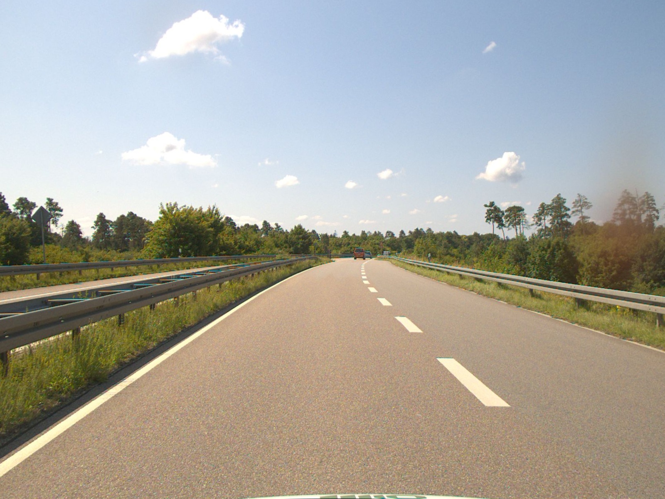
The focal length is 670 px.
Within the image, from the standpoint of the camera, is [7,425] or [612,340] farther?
[612,340]

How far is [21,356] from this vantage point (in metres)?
7.10

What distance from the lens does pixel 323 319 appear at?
1489 centimetres

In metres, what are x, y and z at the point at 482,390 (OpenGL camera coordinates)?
(1.67, -1.50, -7.49)

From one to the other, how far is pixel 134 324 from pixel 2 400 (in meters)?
4.72

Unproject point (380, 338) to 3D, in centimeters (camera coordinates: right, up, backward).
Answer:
(85, -148, -1176)

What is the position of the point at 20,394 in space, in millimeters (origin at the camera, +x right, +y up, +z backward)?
(-2871, -1278, -6215)

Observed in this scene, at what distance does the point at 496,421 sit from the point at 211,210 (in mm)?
64963

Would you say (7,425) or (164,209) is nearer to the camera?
(7,425)

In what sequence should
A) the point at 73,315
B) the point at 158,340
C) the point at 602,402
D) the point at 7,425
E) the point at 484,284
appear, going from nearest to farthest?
the point at 7,425 → the point at 602,402 → the point at 73,315 → the point at 158,340 → the point at 484,284

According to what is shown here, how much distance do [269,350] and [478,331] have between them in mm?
4830

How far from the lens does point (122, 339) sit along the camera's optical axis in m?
9.40

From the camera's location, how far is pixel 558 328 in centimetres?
1388

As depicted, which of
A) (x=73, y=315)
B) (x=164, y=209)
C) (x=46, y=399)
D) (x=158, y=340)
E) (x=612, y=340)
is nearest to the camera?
(x=46, y=399)

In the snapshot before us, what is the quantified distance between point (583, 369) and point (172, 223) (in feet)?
179

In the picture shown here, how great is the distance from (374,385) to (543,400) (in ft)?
5.98

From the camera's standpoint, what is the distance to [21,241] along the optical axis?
76101 millimetres

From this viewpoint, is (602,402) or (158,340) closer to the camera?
(602,402)

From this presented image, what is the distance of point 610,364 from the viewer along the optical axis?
9.47 meters

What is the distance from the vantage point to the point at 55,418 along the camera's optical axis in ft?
19.7

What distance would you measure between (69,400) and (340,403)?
268 cm

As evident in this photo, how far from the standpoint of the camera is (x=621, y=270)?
71.3m

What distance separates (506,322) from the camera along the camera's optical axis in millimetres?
14955
